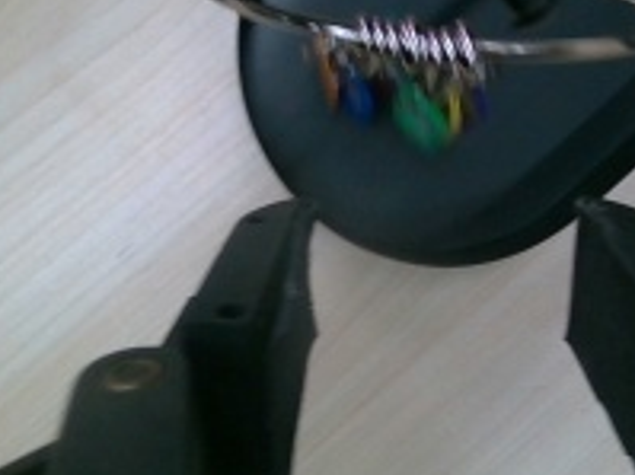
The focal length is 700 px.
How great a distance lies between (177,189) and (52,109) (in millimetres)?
54

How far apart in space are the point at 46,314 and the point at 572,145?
0.716 ft

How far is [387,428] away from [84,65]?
18.6 centimetres

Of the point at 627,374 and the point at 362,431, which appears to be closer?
the point at 627,374

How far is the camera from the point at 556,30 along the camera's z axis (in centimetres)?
26.5

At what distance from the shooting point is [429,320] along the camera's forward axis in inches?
11.09

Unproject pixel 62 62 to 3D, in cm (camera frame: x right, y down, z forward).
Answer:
(-9.5, -6.6, 26.5)

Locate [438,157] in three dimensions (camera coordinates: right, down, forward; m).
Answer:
(0.049, -0.032, 0.272)

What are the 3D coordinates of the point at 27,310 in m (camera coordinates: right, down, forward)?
(-0.111, 0.028, 0.278)

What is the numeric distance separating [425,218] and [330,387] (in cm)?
7.9

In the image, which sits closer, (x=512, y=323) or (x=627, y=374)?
(x=627, y=374)

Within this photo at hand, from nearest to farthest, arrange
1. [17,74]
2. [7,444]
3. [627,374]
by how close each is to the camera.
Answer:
[627,374] → [17,74] → [7,444]

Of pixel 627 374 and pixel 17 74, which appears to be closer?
pixel 627 374

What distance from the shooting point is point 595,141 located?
27.2 centimetres

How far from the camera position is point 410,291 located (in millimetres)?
280

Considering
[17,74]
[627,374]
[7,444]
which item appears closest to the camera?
[627,374]

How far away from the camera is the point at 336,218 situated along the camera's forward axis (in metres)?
0.273

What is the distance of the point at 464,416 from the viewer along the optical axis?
0.288 metres

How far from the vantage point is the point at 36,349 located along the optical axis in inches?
11.03

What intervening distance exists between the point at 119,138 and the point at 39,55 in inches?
1.64

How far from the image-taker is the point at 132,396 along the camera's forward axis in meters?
0.069

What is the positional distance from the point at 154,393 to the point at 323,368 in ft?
0.717

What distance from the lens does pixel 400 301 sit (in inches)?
11.03
